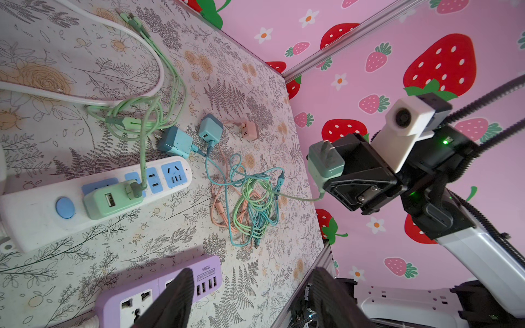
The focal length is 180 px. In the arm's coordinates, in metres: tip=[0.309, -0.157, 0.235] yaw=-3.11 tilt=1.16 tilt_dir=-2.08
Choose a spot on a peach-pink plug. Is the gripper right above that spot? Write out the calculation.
Peach-pink plug: at (250, 130)
Where the gripper would land: (118, 266)
Error right in the image ≈ 0.202 m
Error up in the image ≈ 0.289 m
Image right, in the arm's axes = (cos(yaw), sin(yaw)) = (cos(-3.11), sin(-3.11)) = (-1.000, -0.032)
Image up, in the arm's axes = (-sin(yaw), cos(yaw)) = (0.032, -1.000)
Move = error right * image right + error up * image up = 0.202 * (-1.000, -0.032) + 0.289 * (0.032, -1.000) = (-0.193, -0.295) m
New position = tip + move = (0.309, -0.157) + (-0.193, -0.295) = (0.116, -0.452) m
Distance to move = sqrt((-0.193)^2 + (-0.295)^2) = 0.353 m
Lined up (within 0.02 m)? 0.353 >= 0.02, so no
